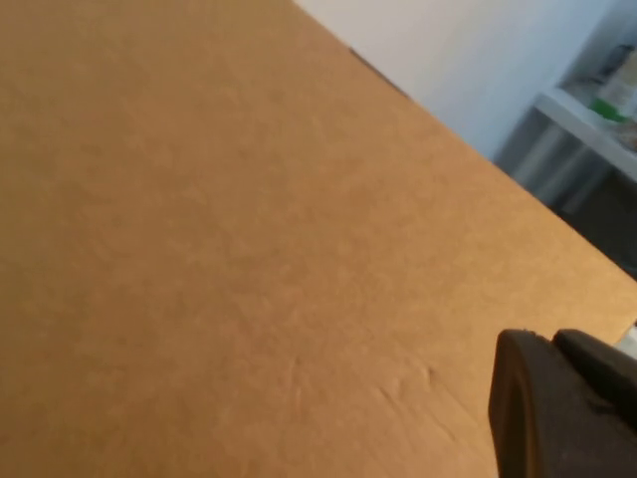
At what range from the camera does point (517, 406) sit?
0.332ft

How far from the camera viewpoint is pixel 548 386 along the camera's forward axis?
3.68 inches

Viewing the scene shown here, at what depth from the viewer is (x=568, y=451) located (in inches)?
3.05

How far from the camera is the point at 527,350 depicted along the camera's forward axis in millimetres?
106

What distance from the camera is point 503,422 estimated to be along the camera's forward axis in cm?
11.0

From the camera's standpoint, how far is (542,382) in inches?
3.72

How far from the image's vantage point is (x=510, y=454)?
0.346 ft

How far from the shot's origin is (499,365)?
11.4 cm

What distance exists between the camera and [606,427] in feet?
0.274
